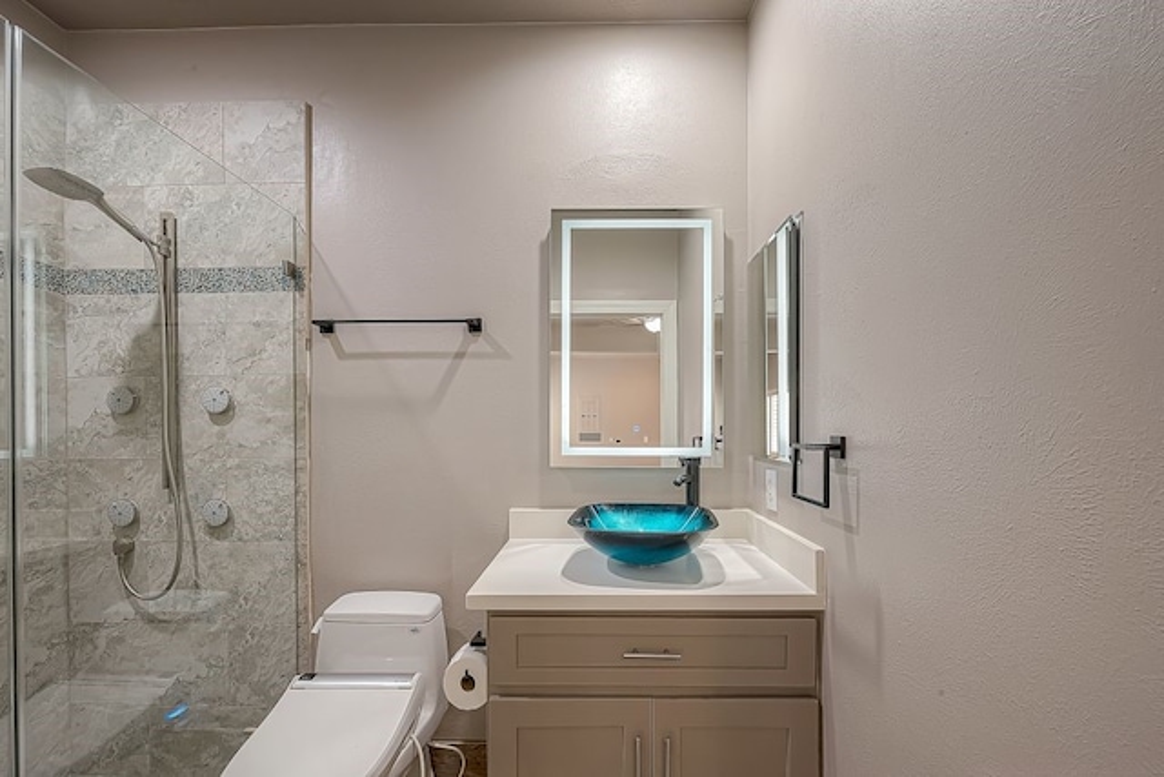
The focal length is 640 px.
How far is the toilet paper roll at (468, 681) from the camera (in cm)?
156.4
